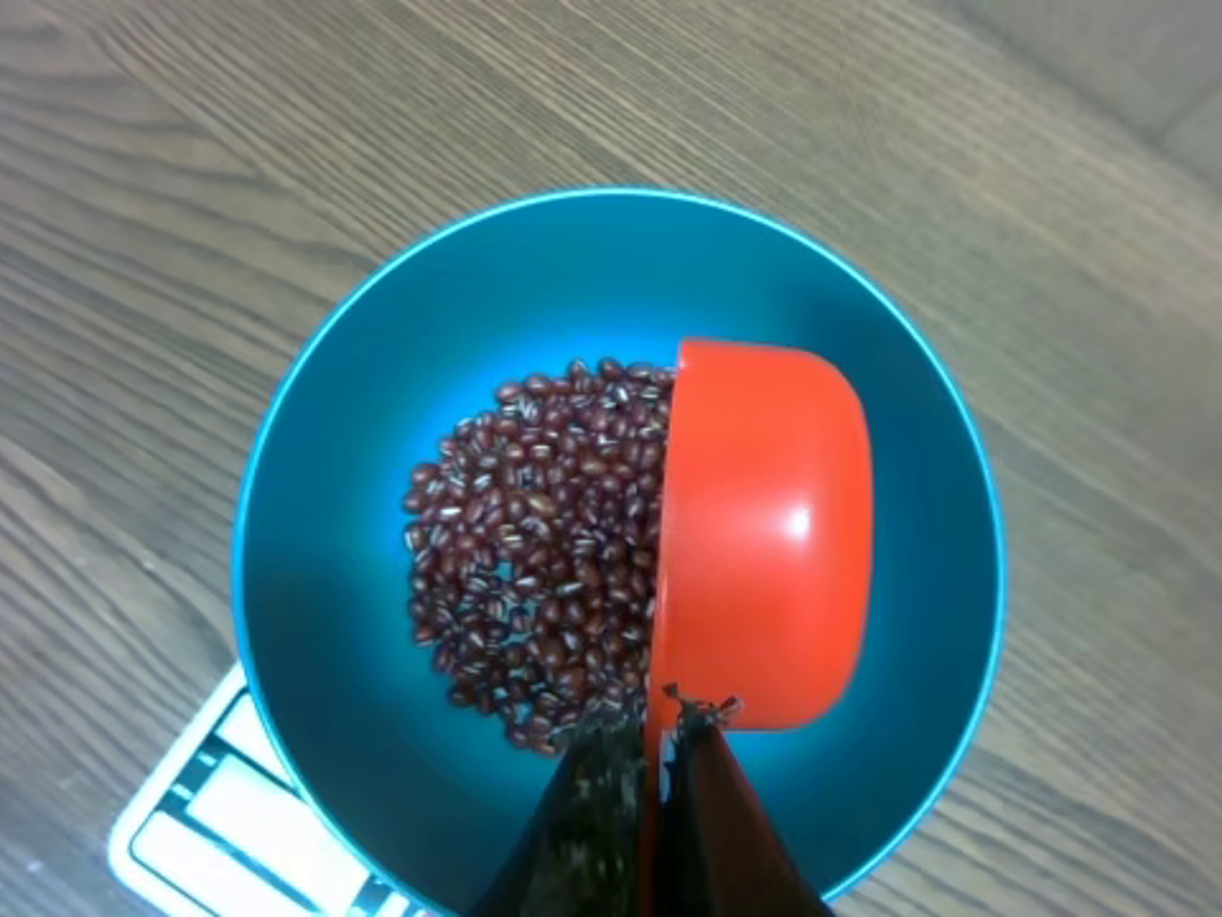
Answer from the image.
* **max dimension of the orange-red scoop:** 5.7 cm
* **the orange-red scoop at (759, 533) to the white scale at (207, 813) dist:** 20.0 cm
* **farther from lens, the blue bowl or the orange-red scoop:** the blue bowl
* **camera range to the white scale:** 22.6 cm
